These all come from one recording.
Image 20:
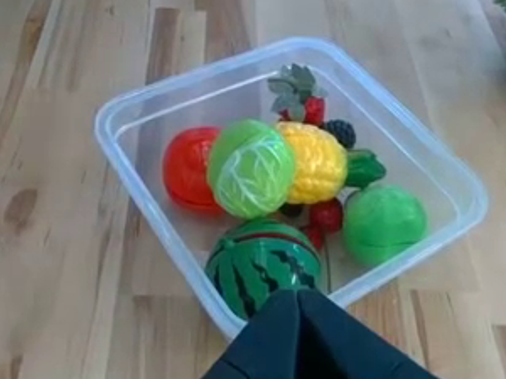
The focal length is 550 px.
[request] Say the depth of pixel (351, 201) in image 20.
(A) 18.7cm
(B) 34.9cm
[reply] (B)
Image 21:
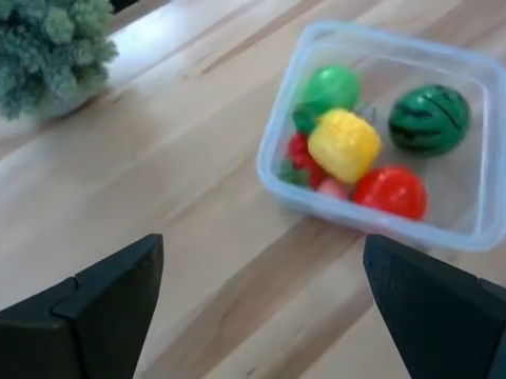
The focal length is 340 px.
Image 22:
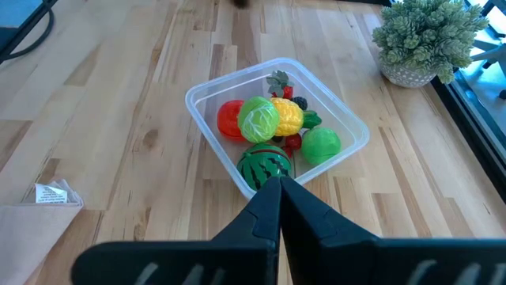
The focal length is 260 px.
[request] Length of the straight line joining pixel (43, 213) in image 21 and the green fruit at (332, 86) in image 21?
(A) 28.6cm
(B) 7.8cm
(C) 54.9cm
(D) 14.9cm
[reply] (A)
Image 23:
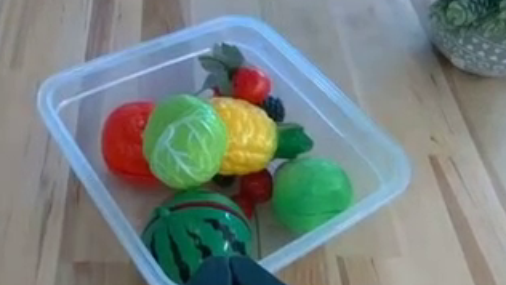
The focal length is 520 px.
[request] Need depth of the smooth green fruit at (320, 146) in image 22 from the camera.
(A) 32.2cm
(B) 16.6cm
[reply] (A)
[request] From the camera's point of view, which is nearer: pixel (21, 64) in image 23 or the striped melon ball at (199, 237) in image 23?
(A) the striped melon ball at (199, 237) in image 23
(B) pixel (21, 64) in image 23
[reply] (A)
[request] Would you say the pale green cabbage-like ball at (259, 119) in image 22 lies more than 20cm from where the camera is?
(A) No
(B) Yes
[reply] (B)
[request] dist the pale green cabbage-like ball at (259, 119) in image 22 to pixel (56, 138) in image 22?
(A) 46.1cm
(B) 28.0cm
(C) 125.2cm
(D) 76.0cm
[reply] (B)
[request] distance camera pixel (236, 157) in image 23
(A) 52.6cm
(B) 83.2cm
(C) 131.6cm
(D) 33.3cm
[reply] (D)
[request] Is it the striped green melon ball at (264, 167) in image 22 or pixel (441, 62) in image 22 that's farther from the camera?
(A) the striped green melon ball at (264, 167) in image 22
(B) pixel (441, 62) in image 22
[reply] (B)
